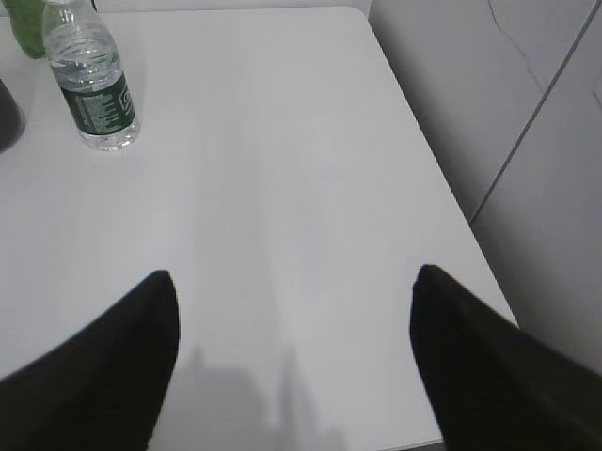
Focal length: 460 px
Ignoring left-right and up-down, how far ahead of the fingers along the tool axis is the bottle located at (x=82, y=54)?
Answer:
about 31.5 centimetres
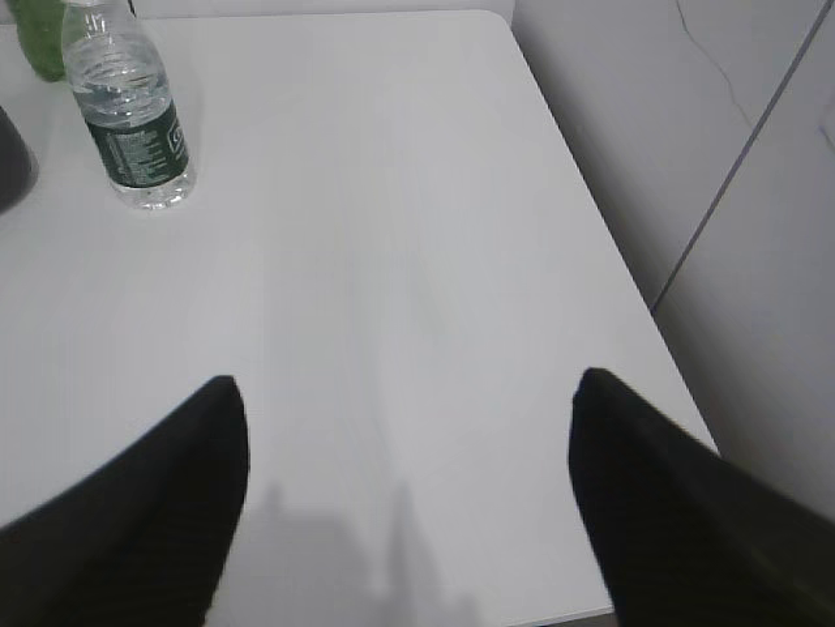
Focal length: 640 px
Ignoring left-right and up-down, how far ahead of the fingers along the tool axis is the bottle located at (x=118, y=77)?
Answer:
about 31.6 centimetres
